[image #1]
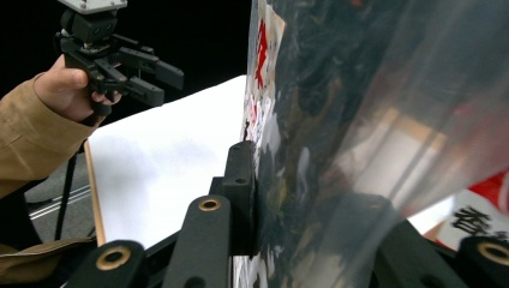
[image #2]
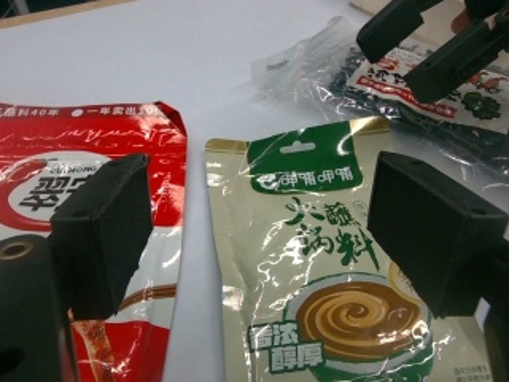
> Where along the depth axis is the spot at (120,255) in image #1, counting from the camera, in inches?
2.4 inches
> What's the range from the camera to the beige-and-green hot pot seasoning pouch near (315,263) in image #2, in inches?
7.1 inches
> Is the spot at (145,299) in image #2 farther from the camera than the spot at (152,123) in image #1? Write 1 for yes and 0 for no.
0
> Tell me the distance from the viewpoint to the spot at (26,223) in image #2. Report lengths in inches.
7.4 inches
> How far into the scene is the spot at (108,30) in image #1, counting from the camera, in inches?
12.6 inches
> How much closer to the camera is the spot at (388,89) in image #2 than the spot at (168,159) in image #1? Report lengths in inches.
7.7 inches
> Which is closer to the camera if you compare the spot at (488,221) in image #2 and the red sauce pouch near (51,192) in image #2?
the spot at (488,221) in image #2
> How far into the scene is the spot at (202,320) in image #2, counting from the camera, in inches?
6.6 inches
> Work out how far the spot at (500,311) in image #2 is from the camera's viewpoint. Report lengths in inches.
2.9 inches
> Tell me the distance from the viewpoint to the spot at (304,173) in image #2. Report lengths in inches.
9.2 inches
